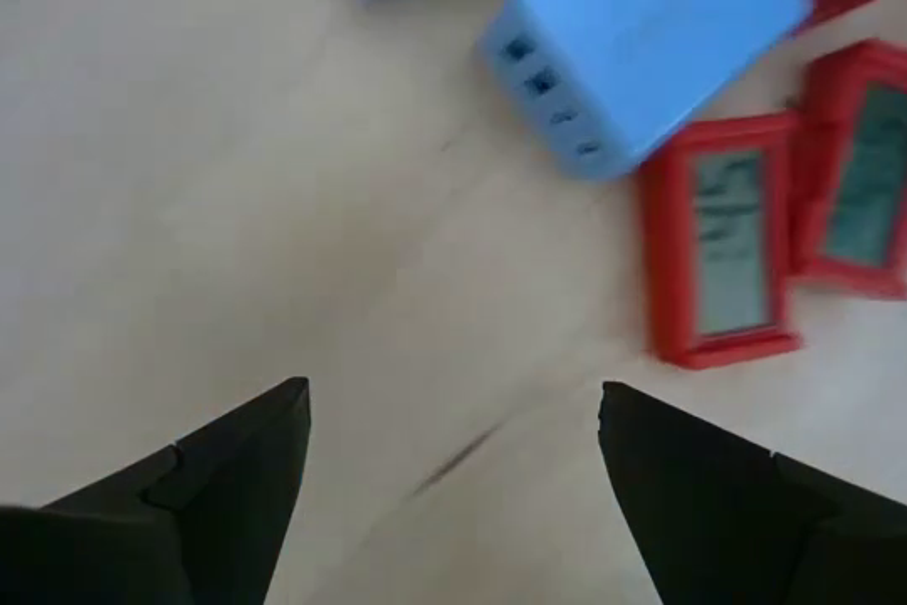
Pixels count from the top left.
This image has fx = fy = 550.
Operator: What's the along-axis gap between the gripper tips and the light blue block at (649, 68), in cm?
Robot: 3.1
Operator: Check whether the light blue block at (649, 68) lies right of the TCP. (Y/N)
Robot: Y
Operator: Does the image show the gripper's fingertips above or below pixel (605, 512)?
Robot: above
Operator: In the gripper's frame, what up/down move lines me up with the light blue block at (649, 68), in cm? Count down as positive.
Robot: -6.4
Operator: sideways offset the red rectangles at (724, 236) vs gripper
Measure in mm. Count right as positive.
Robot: 73
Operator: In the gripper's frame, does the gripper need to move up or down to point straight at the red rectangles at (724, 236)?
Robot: up
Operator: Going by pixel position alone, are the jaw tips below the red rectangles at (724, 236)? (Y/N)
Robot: Y
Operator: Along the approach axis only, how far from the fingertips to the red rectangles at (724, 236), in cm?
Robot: 4.1
